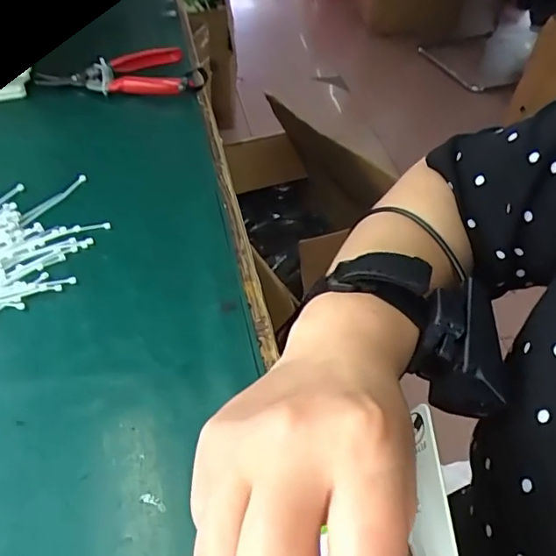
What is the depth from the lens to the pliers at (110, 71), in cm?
57.0
